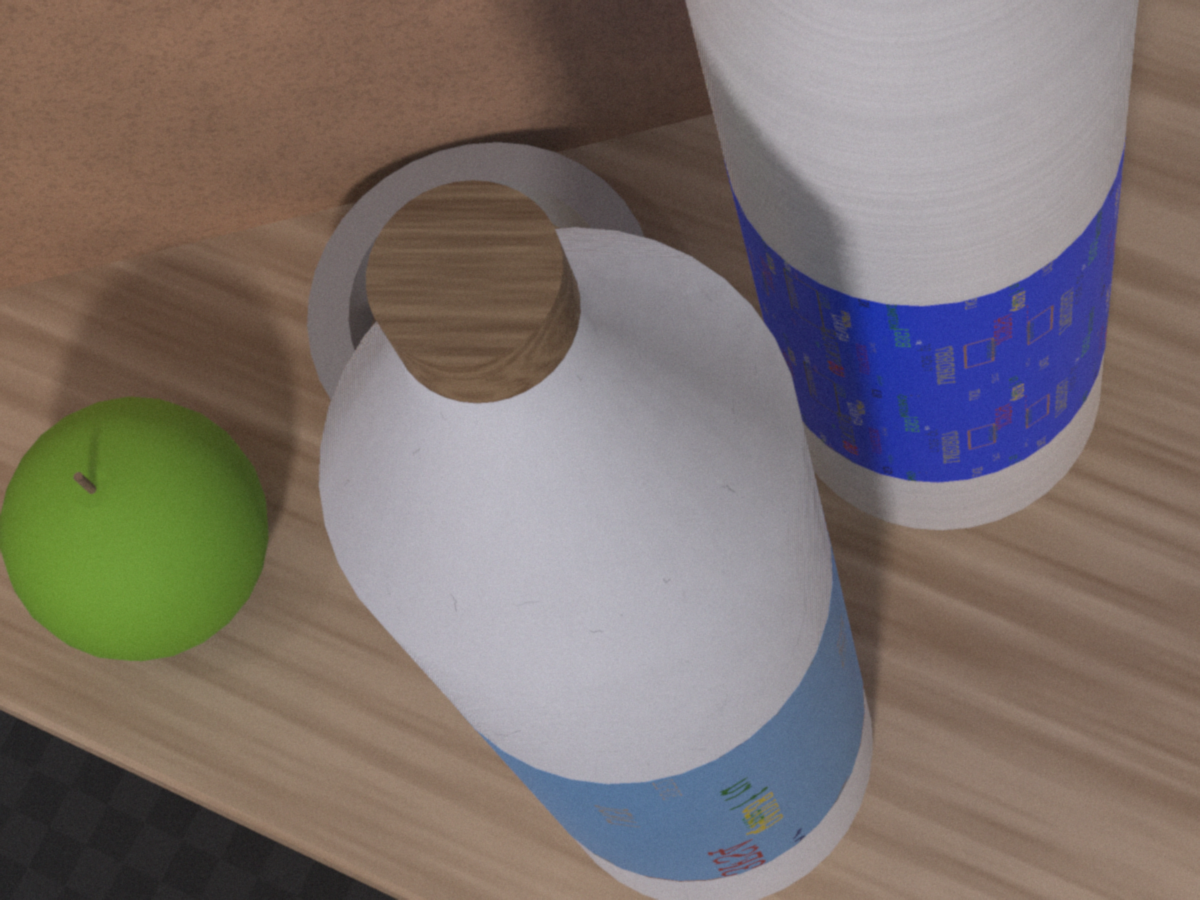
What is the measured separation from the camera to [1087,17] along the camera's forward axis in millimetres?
433

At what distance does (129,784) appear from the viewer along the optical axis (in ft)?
4.69

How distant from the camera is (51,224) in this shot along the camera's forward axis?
0.69 metres

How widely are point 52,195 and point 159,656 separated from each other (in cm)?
13.8

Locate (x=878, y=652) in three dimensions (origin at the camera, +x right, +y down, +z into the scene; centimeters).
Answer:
(7.5, 5.5, 64.4)

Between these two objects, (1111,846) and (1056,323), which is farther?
(1111,846)

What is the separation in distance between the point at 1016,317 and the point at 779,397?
12.4 cm

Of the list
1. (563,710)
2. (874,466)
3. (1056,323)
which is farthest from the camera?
(874,466)

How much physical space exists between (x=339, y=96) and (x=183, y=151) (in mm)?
49

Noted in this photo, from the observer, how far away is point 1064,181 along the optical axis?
1.561ft

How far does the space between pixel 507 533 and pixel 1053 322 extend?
0.20 metres

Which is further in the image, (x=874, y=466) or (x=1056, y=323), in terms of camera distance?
(x=874, y=466)

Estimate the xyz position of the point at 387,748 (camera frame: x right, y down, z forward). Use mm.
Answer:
(-59, 82, 657)

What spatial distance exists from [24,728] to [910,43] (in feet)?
3.71

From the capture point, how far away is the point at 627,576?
0.40m

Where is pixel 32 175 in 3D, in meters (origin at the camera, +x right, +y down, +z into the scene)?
(-0.159, -0.077, 0.668)

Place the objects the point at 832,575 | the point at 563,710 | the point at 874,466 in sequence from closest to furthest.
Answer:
the point at 563,710 < the point at 832,575 < the point at 874,466

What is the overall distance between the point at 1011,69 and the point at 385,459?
13.5cm

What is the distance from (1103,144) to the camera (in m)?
0.48

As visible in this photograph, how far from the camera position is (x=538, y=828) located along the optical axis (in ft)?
2.11

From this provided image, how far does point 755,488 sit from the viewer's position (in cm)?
40.8

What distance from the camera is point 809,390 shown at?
59.2 centimetres

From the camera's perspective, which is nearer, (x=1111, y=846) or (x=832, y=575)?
(x=832, y=575)
